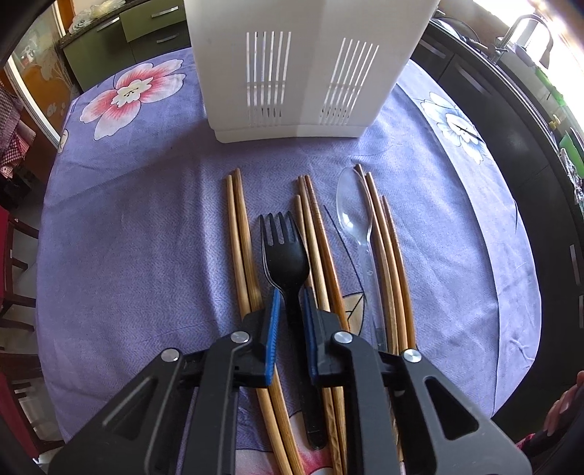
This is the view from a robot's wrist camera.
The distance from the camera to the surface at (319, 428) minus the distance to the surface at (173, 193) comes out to -0.04m.
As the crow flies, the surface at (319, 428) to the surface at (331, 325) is 0.09m.
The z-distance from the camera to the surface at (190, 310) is 0.12m.
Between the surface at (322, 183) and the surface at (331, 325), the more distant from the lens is the surface at (322, 183).
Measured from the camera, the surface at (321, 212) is 0.15m away.
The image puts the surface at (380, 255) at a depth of 0.15m.
